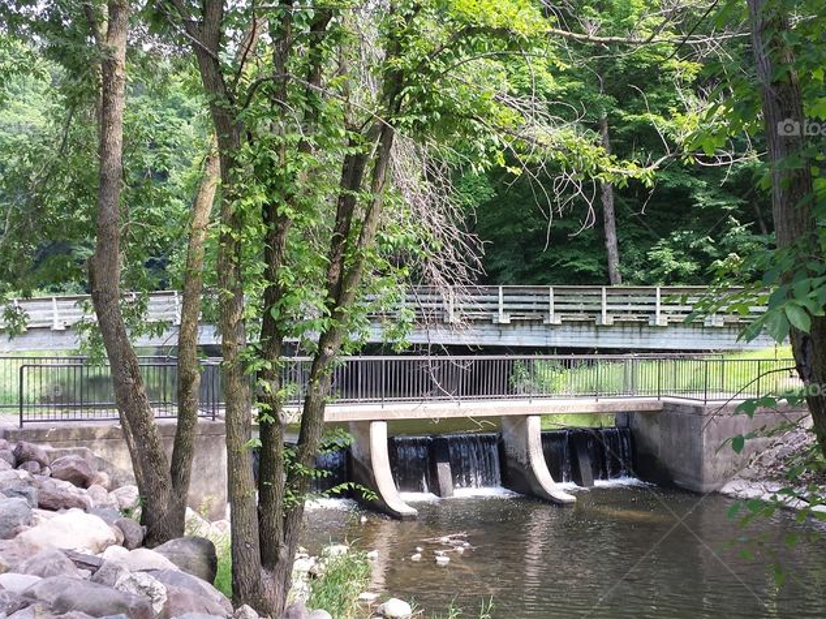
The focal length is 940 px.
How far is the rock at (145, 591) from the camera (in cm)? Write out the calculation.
Edge pixels: (121, 574), (166, 605)
True size ≈ 37.7 cm
Size in pixels = √((166 − 121)² + (605 − 574)²) = 55 px
Distance = focal length × true size / size in pixels = 940 × 37.7 / 55 = 644.3 cm
